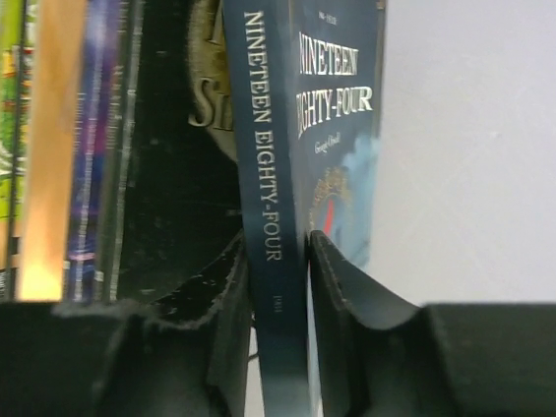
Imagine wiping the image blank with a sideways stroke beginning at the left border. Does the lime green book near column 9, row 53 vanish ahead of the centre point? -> yes
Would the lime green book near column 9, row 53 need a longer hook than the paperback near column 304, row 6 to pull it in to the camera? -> yes
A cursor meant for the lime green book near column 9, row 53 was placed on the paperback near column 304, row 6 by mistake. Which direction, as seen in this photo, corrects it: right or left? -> left
